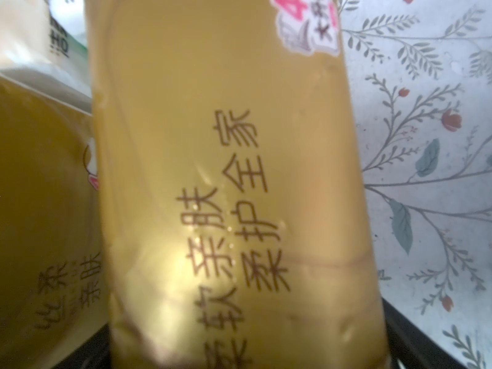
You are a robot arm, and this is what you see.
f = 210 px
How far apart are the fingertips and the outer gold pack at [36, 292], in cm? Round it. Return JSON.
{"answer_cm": 9}

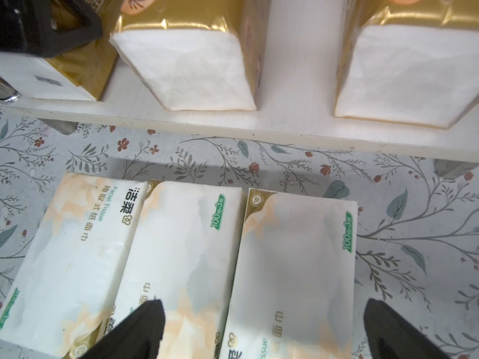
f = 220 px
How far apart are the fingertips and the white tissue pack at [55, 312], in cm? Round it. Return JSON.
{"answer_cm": 18}

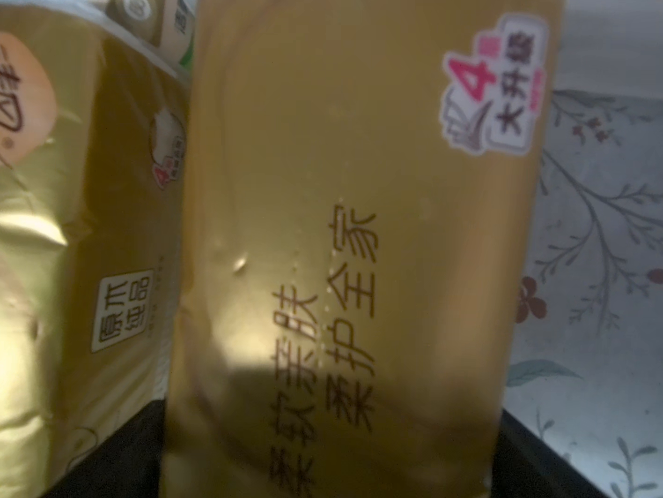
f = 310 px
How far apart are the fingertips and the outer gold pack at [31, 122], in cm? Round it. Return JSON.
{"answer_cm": 11}

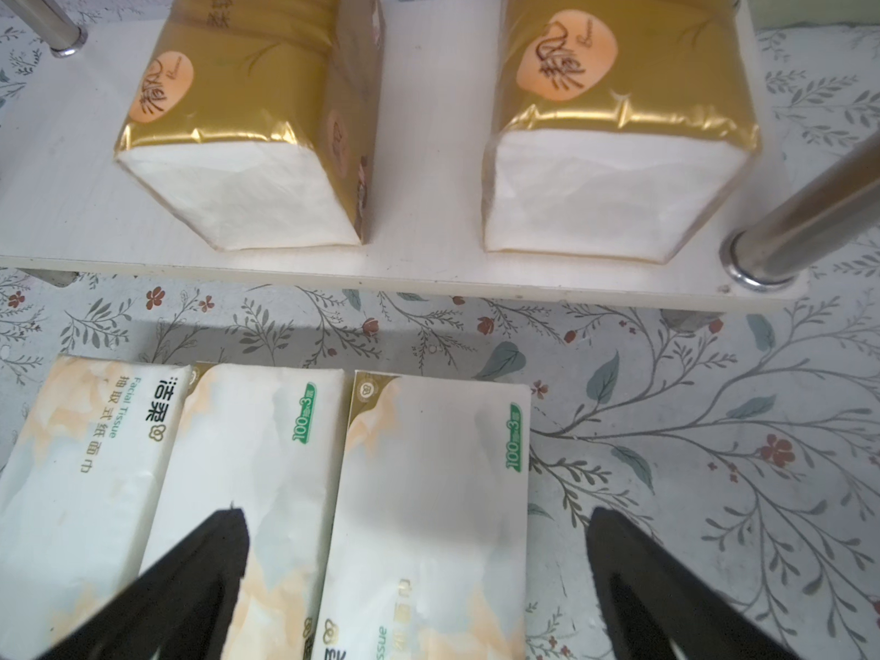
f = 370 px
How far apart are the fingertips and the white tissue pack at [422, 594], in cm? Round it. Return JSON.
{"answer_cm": 7}

